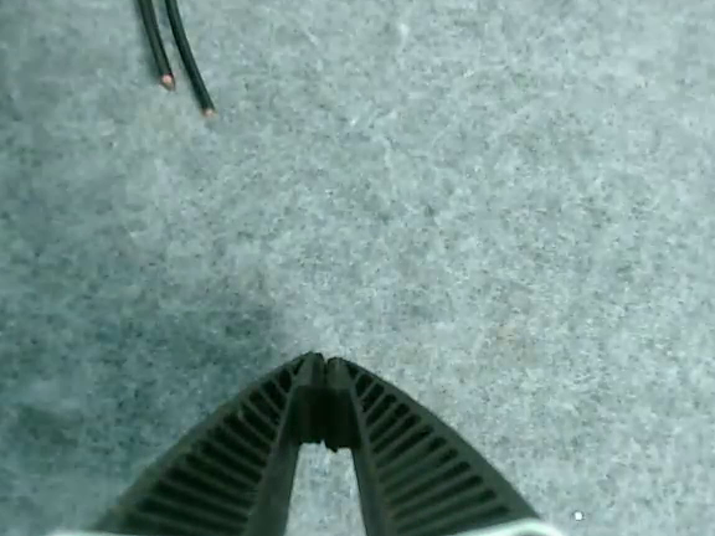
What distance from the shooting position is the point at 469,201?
0.167 meters

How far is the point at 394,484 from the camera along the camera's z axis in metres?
0.089

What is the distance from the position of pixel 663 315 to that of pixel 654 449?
0.131 ft

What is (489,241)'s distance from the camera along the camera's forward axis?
166mm

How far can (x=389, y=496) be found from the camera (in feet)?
0.283

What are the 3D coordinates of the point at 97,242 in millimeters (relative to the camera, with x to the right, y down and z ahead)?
(-67, -7, 147)

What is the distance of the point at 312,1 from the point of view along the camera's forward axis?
175mm

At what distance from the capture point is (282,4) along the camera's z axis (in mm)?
173

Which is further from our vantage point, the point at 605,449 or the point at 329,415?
the point at 605,449

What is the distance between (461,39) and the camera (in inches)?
7.15

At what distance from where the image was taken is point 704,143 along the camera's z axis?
189 millimetres

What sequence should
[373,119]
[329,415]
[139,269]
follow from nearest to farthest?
[329,415]
[139,269]
[373,119]

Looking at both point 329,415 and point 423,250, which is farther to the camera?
point 423,250

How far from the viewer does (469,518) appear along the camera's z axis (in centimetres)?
8.1

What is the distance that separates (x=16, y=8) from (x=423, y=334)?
145 mm

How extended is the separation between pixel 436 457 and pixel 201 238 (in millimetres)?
89

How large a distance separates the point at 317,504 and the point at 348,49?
0.431 ft

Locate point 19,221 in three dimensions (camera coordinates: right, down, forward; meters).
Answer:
(-0.086, -0.012, 0.145)

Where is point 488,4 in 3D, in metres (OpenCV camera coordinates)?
(0.044, -0.088, 0.187)

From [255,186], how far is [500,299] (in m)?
0.078

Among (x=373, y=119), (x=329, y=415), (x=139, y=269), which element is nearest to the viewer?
(x=329, y=415)

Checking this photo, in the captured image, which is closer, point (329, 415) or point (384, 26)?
point (329, 415)

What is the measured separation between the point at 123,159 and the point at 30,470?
0.080 m
